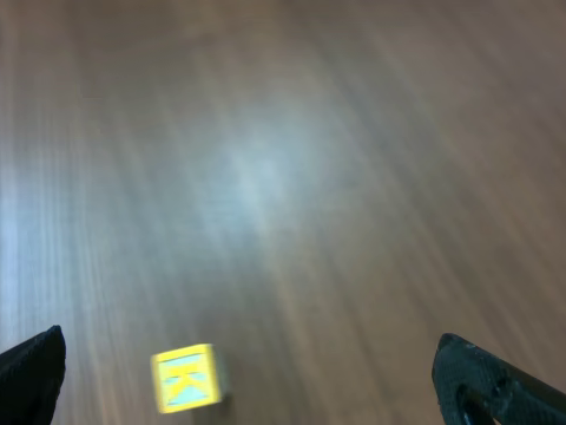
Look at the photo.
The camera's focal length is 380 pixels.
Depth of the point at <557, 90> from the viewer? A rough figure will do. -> 382 mm
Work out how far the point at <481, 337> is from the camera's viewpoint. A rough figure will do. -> 299 mm
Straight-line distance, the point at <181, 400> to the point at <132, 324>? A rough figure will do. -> 117 mm
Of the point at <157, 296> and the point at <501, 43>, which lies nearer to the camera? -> the point at <157, 296>
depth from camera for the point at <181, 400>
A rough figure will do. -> 191 mm
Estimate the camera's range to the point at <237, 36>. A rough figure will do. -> 392 mm
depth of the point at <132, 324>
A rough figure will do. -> 288 mm
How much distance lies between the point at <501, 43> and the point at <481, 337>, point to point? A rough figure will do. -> 291 mm
